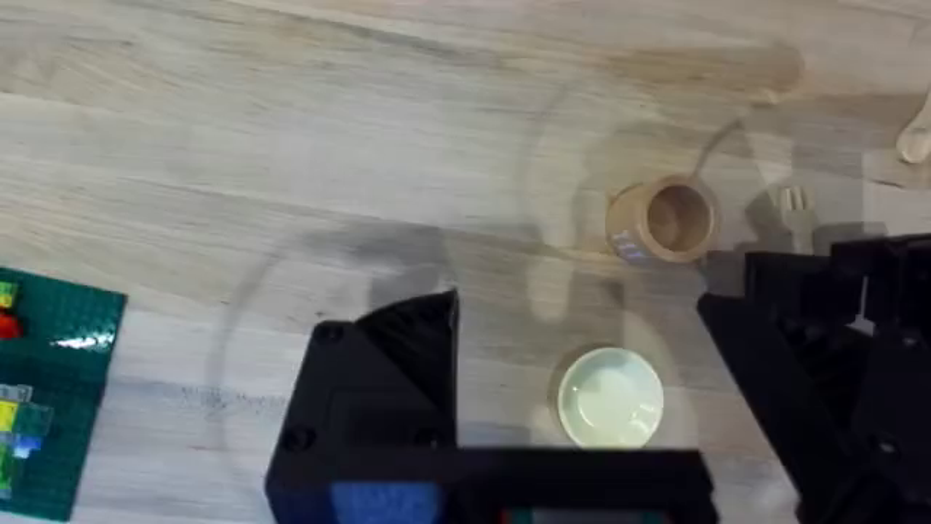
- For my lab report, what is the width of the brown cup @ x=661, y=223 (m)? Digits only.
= 0.074
